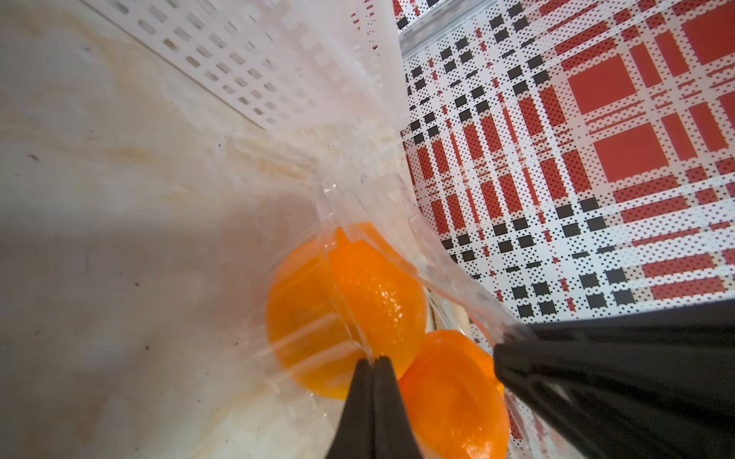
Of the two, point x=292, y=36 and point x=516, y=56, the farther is point x=516, y=56.
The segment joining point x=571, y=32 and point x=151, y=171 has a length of twenty-four inches.
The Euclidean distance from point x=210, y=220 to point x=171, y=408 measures three inches.
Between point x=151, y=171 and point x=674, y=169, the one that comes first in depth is point x=151, y=171.
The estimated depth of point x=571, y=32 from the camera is seventeen inches.
